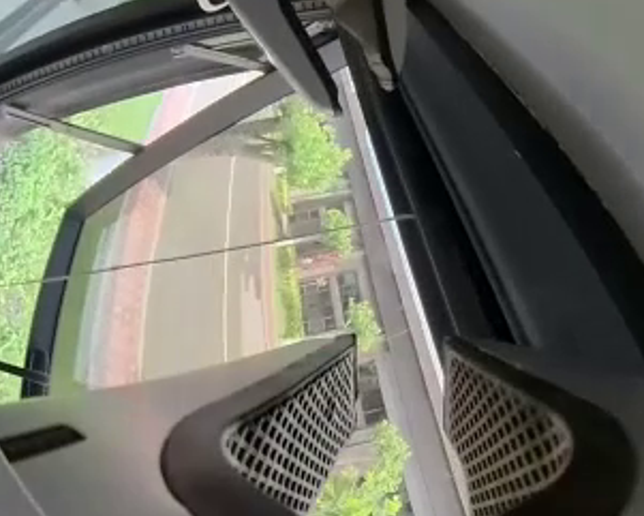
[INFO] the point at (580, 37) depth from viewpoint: 11.4 centimetres
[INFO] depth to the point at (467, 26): 24.0 centimetres
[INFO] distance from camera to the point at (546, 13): 13.2 centimetres
